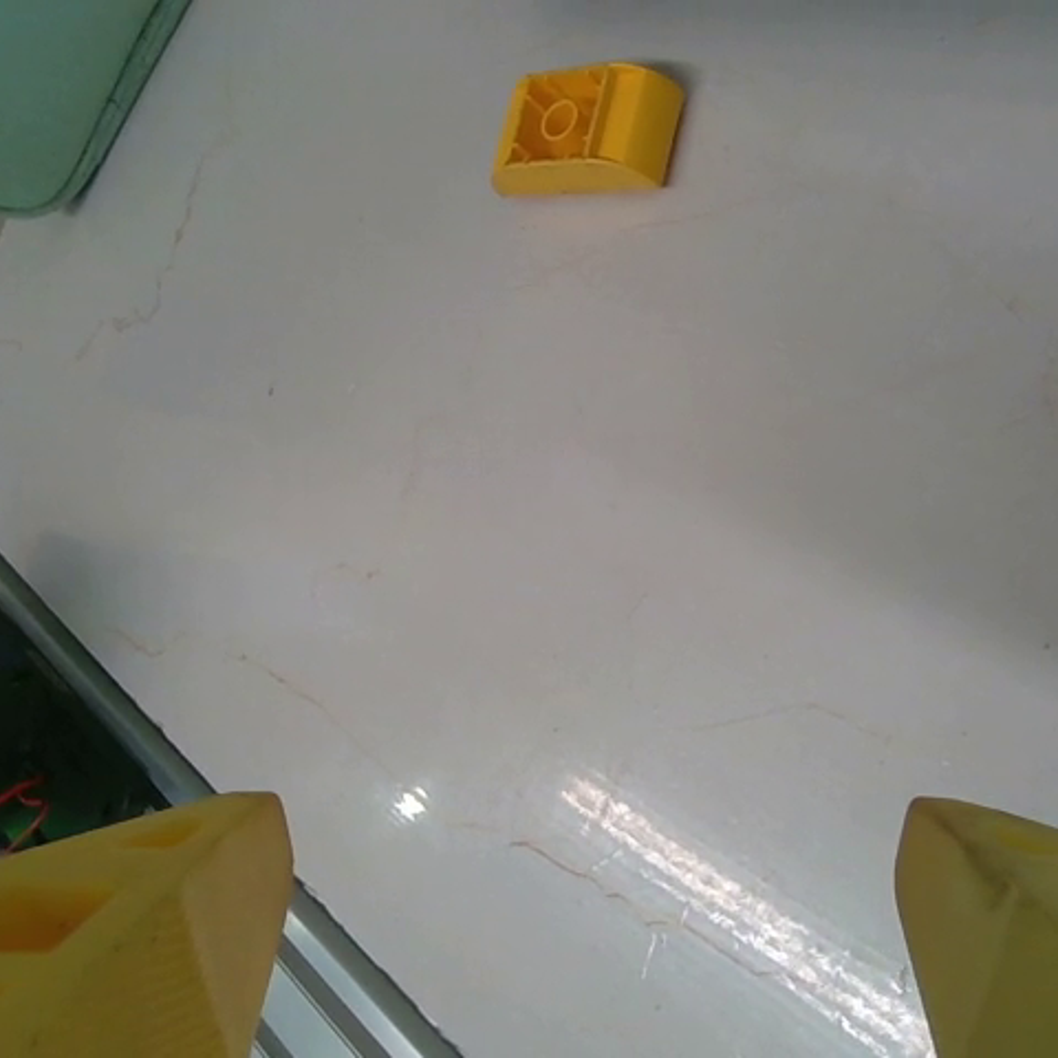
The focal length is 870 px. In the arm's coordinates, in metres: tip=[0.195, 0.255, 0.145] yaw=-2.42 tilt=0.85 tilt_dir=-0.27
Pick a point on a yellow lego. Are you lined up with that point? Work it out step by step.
Yellow lego: pixel (589, 126)
Going straight down, the gripper lands at: (887, 773)
Error right in the image ≈ -0.072 m
Error up in the image ≈ 0.190 m
Image right, in the arm's axes = (cos(yaw), sin(yaw)) = (cos(-2.42), sin(-2.42)) = (-0.751, -0.661)
Image up, in the arm's axes = (-sin(yaw), cos(yaw)) = (0.661, -0.751)
Move = error right × image right + error up × image up = -0.072 × (-0.751, -0.661) + 0.190 × (0.661, -0.751) = (0.180, -0.095) m
Target = tip + move = (0.195, 0.255) + (0.180, -0.095) = (0.375, 0.160) m
Length of the move = √(0.180² + (-0.095)²) = 0.204 m
Lined up (within 0.02 m)? 0.204 ≥ 0.02, so no
